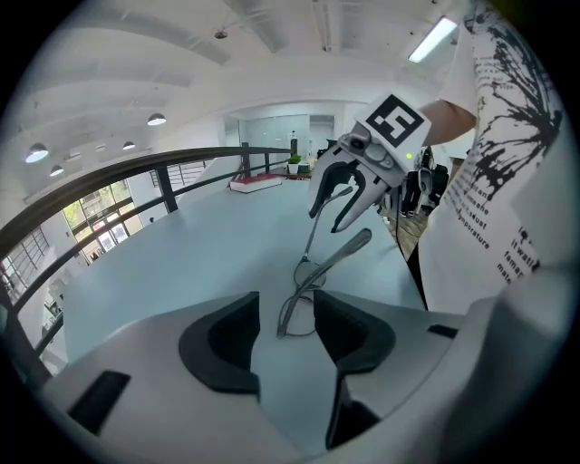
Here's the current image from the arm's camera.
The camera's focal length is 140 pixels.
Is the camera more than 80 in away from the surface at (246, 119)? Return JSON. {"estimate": true}
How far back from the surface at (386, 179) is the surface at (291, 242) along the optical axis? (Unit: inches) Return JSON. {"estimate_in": 7.0}
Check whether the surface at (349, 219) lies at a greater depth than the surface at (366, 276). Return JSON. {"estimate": false}
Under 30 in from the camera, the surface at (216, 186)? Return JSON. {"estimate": false}
